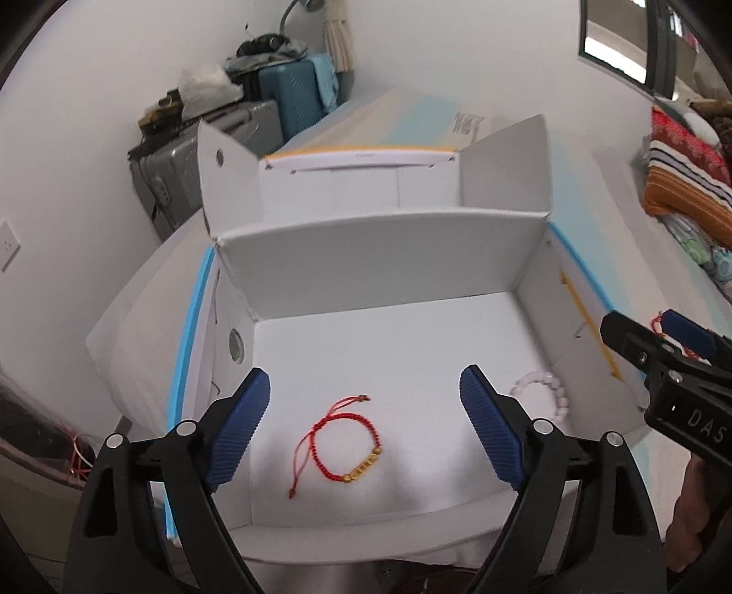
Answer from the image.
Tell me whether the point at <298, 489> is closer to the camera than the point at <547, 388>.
Yep
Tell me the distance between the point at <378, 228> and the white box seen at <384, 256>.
~3.3 cm
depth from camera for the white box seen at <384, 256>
~26.2 cm
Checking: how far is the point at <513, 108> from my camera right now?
~84.1 cm
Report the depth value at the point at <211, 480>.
~5.6 cm
